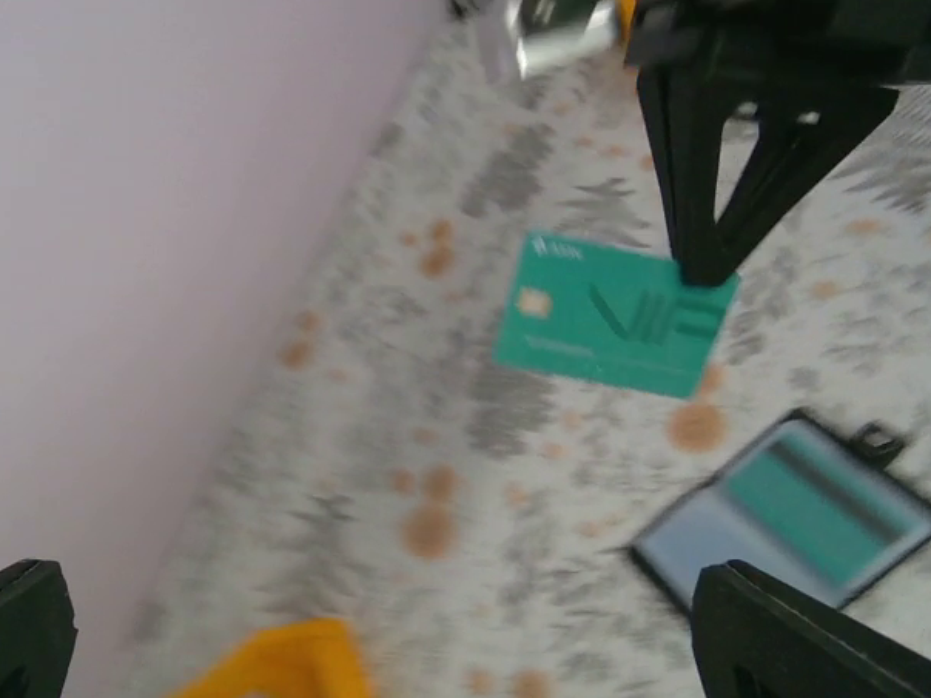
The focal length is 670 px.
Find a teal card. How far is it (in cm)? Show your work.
Position in the image: (606, 319)
Opposite edges: (511, 296), (714, 340)
Apparent span = sqrt((714 - 511)^2 + (340 - 296)^2) = 208 px
Actual span: about 8.3 cm
Distance = focal length * actual span / apparent span = 670 * 8.3 / 208 = 26.7 cm
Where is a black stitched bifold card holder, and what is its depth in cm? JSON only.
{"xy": [806, 512], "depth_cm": 40.9}
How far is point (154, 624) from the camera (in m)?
0.645
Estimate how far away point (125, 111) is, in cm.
57.0
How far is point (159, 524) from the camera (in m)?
0.661
